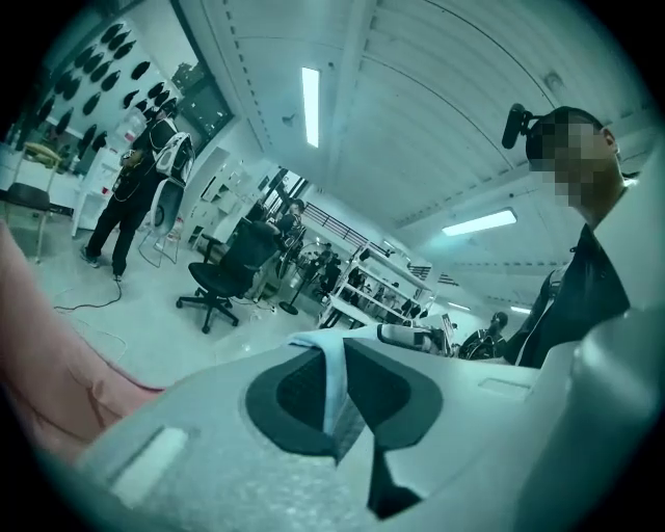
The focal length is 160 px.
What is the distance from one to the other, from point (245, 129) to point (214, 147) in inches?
29.97

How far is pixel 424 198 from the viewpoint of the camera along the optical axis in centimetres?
217.7

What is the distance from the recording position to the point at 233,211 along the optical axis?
3032 mm

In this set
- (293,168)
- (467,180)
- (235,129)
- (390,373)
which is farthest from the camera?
(293,168)

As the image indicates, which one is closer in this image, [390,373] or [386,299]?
[390,373]

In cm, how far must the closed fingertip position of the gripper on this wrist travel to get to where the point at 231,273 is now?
178.1

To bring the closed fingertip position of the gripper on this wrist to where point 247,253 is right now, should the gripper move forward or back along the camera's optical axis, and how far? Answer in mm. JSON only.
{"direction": "forward", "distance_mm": 1466}

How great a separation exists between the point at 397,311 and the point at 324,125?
3.52m

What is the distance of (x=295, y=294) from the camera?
3.24 metres

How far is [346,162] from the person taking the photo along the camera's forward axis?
2427 mm

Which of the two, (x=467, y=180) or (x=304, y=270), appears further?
(x=304, y=270)

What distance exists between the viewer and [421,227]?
266.4 centimetres

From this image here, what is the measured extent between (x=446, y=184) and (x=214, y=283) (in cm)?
282.8

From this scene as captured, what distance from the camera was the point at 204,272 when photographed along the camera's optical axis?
1181 millimetres

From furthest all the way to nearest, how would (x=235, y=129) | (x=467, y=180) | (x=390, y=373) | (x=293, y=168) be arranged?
(x=293, y=168)
(x=235, y=129)
(x=467, y=180)
(x=390, y=373)

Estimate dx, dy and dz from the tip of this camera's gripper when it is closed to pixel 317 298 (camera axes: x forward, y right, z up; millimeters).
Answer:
(3398, -417, -834)

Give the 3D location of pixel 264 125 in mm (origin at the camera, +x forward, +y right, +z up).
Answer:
(2392, -1412, 2691)

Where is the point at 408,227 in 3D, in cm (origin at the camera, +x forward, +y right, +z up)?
(288.6, 144.4, 64.9)

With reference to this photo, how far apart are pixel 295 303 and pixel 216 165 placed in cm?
308.1

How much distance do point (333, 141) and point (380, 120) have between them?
3.089 ft

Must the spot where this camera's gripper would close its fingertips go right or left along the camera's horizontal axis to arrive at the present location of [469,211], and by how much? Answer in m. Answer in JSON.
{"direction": "right", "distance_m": 1.831}

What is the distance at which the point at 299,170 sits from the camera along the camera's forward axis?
3.37 metres

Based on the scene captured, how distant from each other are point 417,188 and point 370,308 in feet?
7.56

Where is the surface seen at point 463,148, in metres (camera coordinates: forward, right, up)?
(1.124, 1.314, 1.147)

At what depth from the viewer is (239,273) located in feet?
4.88

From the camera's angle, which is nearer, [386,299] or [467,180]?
[467,180]

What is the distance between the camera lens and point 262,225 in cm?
165.1
